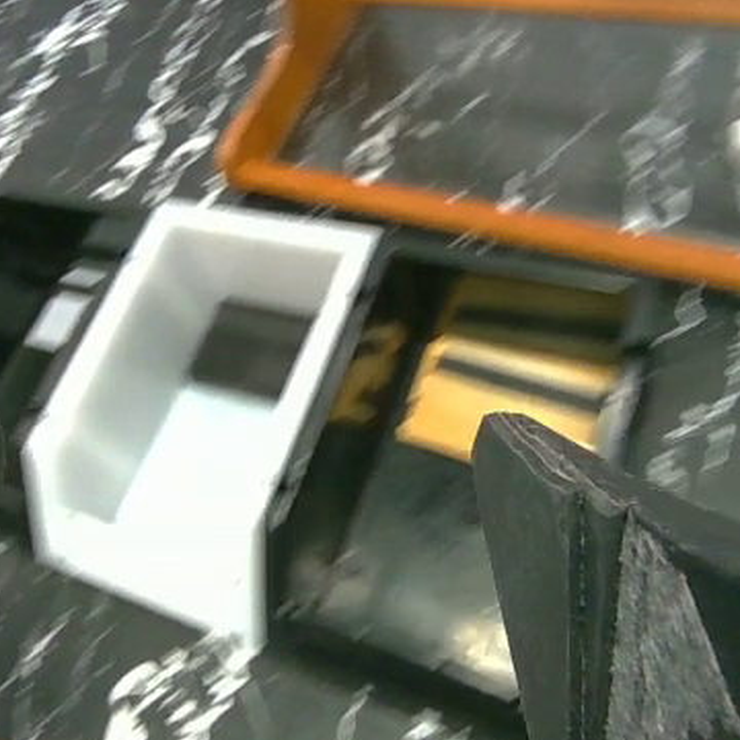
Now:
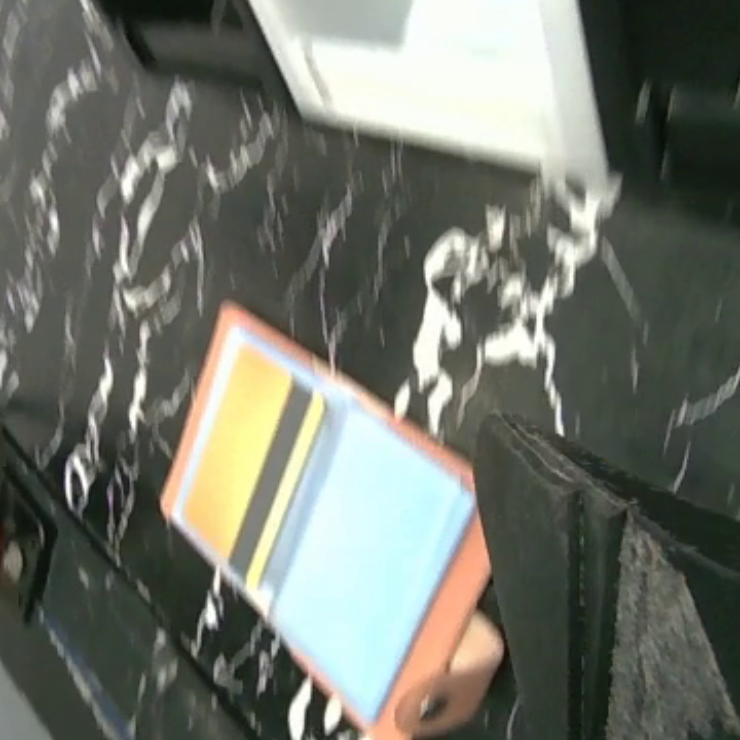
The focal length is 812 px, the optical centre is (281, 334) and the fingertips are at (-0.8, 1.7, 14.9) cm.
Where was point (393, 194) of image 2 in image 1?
[95, 630]
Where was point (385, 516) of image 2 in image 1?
out of view
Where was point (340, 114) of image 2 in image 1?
[67, 563]
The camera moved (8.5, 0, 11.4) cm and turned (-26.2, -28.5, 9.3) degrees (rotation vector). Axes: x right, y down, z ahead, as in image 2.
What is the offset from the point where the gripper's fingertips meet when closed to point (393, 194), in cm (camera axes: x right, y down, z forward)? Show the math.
Same point in image 1: (95, 630)
Lens distortion: small
Corrected for the turn = (95, 630) rotated by (26.2, 28.5, -9.3) degrees = (531, 234)
Parallax in x = 531 - 393 = 138 px
Pixels from centre = 531 - 281 = 250 px
Depth = (focal length * move right - pixels from centre * move ahead) / parallax = (812 * 8.5 - 250 * 11.4) / 138 = (6902 - 2850) / 138 = 4052 / 138 = 29.4 cm
Right of the camera = (x - centre x) * depth / focal length = (393 - 281) * 29.4 / 812 = 4.1 cm
Down from the camera = (y - centre y) * depth / focal length = (194 - 334) * 29.4 / 812 = -5.1 cm
From the fingertips = (right, down, depth) - fingertips = (4.1, -5.1, 29.4) - (-0.8, 1.7, 14.9) = (4.9, -6.8, 14.5) cm
Between the fingers? no
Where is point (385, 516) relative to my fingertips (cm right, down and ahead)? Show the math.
Same point in image 1: out of view, so can't triangulate
Depth ~ 27.8 cm
Right of the camera = (x - centre x) * depth / focal length = (385 - 281) * 27.8 / 812 = 3.6 cm
Down from the camera = (y - centre y) * depth / focal length = (516 - 334) * 27.8 / 812 = 6.2 cm
From the fingertips = (right, down, depth) - fingertips = (3.6, 6.2, 27.8) - (-0.8, 1.7, 14.9) = (4.4, 4.5, 12.9) cm
Between the fingers? no
